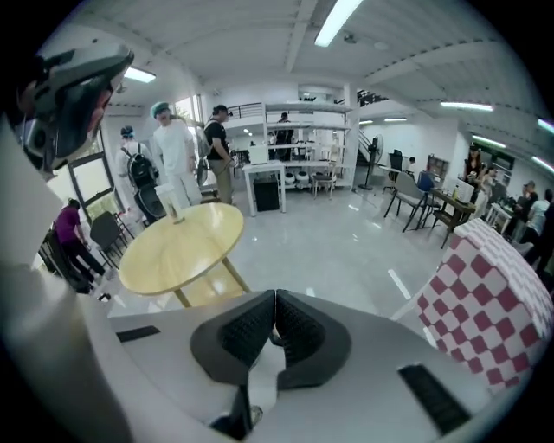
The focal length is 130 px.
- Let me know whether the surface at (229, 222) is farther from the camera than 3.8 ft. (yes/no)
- No
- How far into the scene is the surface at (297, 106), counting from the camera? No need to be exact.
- 7 ft
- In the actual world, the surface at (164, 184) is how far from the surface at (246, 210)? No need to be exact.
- 6 ft
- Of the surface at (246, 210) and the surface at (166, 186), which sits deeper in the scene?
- The surface at (246, 210)
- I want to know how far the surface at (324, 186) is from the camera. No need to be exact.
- 10 ft
